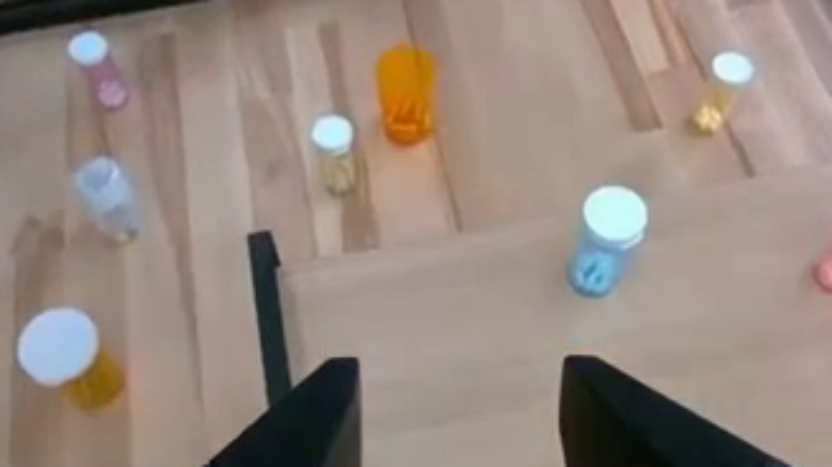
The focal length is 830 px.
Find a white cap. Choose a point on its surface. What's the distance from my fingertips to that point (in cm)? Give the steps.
Where the fingertips would meet: at (481, 401), depth ≈ 10.9 cm
White cap: at (57, 350), depth ≈ 48.1 cm
Forward = object depth - fingertip depth = 48.1 - 10.9 = 37.2 cm
Right of the fingertips ≈ -21.0 cm
Down from the fingertips ≈ 3.5 cm
Straight-line distance = √(forward² + right² + down²) = √(37.2² + (-21.0)² + 3.5²) = 42.9 cm
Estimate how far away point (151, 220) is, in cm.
59.5
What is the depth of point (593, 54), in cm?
64.9
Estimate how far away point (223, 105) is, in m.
0.64
